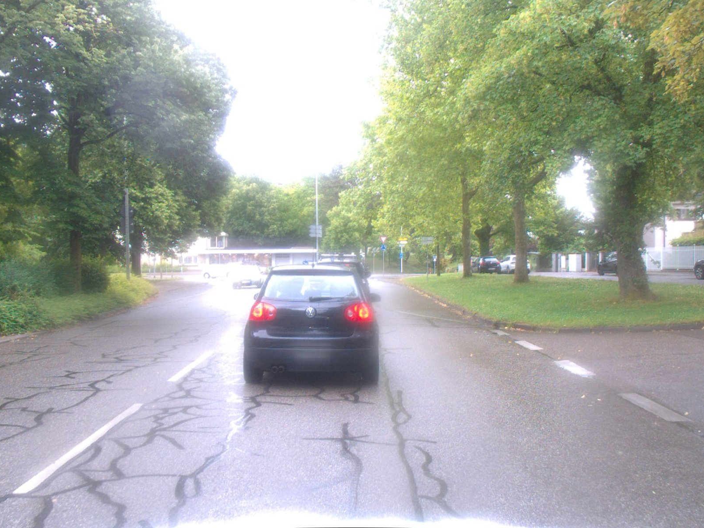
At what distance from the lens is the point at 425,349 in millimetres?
12647

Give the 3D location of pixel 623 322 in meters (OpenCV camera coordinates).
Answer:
(5.99, 1.23, 15.68)

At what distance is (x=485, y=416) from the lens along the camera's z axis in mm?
7165

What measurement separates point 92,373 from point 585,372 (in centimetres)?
694

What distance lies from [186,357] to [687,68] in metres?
8.07

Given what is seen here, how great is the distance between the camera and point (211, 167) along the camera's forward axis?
84.7ft

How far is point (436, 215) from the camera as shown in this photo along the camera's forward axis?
158ft

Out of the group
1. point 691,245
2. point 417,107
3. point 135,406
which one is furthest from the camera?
point 691,245

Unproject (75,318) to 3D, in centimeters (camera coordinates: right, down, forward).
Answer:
(-756, 142, 1941)

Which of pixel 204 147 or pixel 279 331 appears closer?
pixel 279 331

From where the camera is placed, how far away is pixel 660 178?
77.3 feet

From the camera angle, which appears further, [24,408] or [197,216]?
[197,216]

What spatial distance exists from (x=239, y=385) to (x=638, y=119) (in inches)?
539

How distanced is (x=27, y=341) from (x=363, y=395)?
9.73m

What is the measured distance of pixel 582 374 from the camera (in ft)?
32.4

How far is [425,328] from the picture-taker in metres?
16.7

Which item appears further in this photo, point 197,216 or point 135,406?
point 197,216

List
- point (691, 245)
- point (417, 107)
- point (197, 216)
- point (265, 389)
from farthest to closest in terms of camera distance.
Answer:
1. point (197, 216)
2. point (691, 245)
3. point (417, 107)
4. point (265, 389)

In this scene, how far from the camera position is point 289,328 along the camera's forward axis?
843cm

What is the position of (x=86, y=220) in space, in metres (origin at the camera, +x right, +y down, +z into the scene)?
(-7.99, -1.26, 21.32)

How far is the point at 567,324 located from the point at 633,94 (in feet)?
17.1

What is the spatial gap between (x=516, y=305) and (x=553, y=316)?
3.80 m

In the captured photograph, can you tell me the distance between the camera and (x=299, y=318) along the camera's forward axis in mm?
8483
